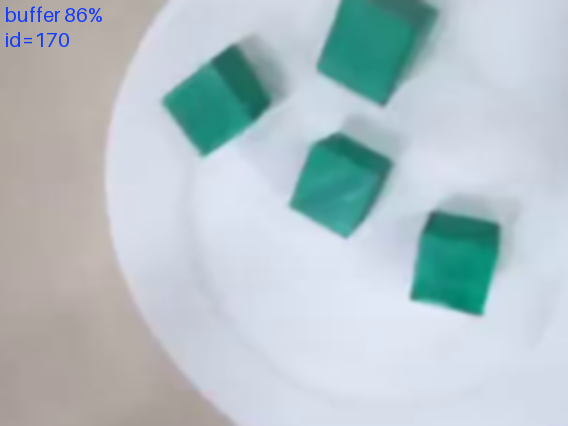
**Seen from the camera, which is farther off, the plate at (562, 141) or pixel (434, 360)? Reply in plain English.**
Comparing pixel (434, 360) and the plate at (562, 141), the more distant object is pixel (434, 360).

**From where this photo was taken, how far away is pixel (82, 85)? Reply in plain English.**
In this image, the depth of pixel (82, 85) is roughly 24.7 cm.

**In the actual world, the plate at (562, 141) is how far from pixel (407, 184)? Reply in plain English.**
From the plate at (562, 141) to pixel (407, 184) it is 4.3 cm.

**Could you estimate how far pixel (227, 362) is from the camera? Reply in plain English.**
Relative to the camera, pixel (227, 362) sits at a depth of 26.2 cm.

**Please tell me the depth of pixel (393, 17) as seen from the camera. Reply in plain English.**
Judging by eye, pixel (393, 17) is 17.4 cm from the camera.

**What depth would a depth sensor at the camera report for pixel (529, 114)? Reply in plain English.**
Pixel (529, 114) has a depth from the camera of 18.7 cm.

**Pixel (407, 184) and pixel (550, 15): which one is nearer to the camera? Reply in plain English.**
Measured from the camera, the closer of pixel (407, 184) and pixel (550, 15) is pixel (550, 15).

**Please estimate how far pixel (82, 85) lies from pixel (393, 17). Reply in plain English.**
Taking depth into account, pixel (82, 85) and pixel (393, 17) are 11.4 cm apart.

